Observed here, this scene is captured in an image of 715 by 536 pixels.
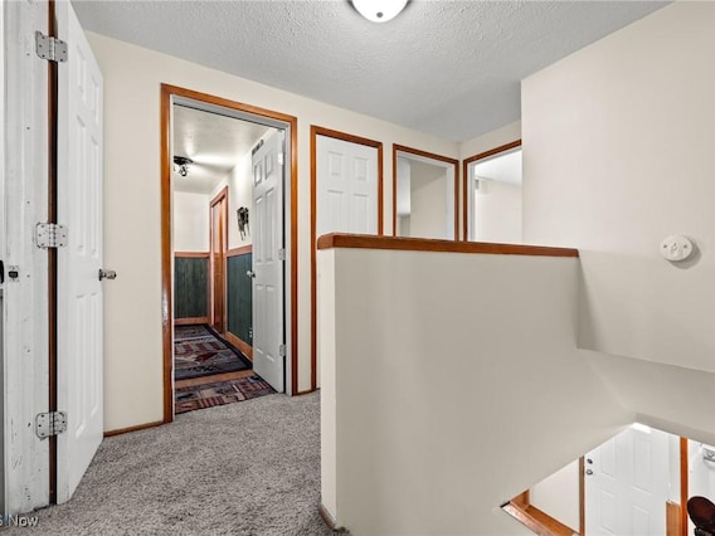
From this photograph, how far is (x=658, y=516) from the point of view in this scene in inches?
134

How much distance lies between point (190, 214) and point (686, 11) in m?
6.42

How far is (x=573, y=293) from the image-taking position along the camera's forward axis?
201cm

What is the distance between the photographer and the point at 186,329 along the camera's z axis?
564 centimetres

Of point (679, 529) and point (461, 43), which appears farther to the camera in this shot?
point (679, 529)

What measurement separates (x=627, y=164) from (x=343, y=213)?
1900 millimetres

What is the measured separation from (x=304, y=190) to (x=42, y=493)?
208 centimetres

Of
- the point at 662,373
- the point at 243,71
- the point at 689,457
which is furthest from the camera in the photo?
the point at 689,457

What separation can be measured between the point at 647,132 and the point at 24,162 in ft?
9.15

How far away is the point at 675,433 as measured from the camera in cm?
195

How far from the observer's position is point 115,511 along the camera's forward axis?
1305 mm

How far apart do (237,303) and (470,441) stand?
3.42 meters

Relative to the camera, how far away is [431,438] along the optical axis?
1.33 metres

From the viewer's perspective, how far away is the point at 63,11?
1.43 metres

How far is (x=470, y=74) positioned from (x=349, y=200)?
1258 millimetres

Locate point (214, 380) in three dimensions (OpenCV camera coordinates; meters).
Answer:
(-1.20, 0.95, 3.00)

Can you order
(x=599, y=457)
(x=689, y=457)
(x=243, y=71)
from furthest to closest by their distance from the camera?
(x=599, y=457) > (x=689, y=457) > (x=243, y=71)

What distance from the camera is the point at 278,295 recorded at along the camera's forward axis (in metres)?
2.71

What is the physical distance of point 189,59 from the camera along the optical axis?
220cm

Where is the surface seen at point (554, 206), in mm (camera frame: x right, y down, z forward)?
(1274, -393, 2199)

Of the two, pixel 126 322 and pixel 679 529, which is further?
pixel 679 529

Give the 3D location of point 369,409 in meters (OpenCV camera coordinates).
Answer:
(0.04, 0.48, 1.19)

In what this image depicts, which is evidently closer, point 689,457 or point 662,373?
point 662,373
